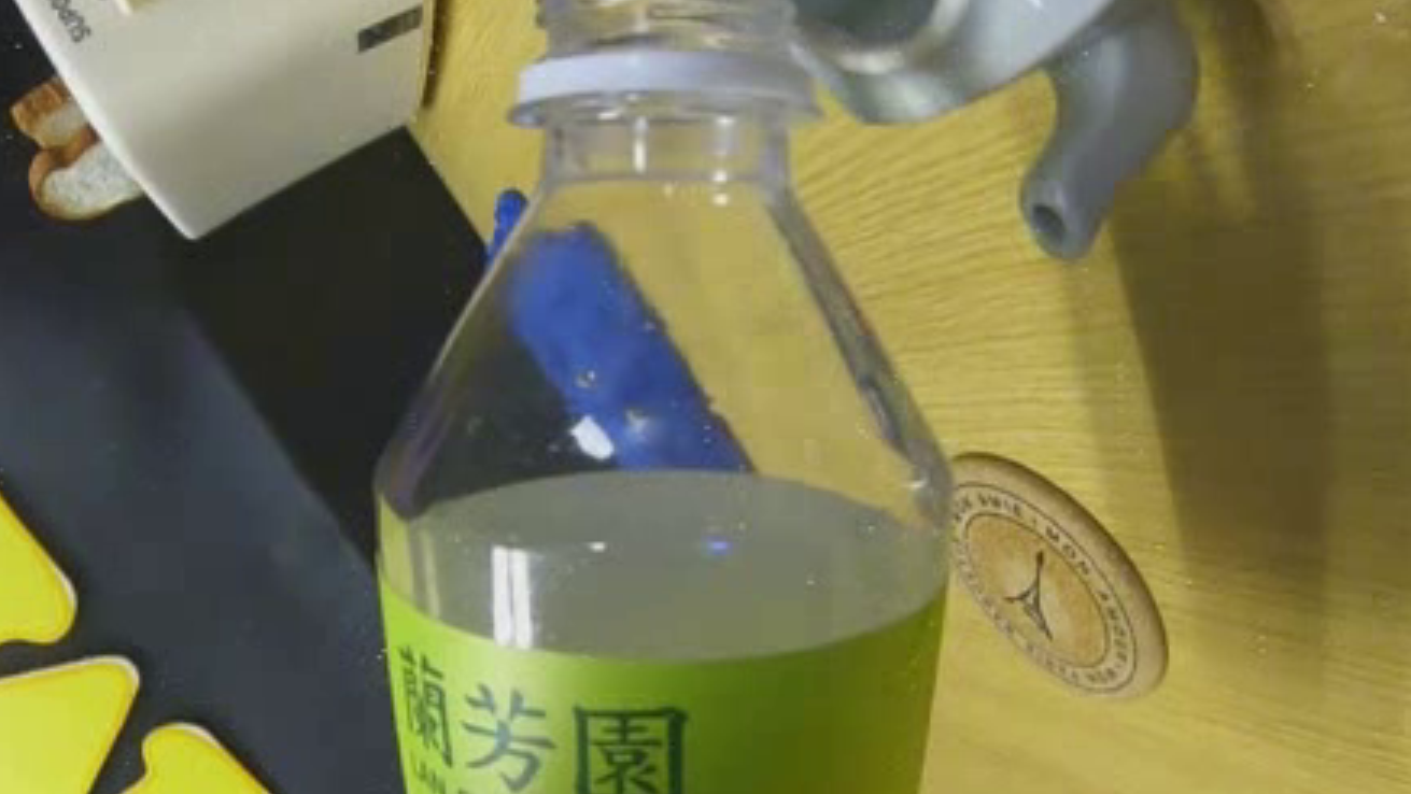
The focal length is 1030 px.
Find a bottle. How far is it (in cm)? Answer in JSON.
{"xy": [657, 479], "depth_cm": 8.5}
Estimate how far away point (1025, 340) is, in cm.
24.4
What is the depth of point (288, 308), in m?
0.544
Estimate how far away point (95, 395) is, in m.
0.517
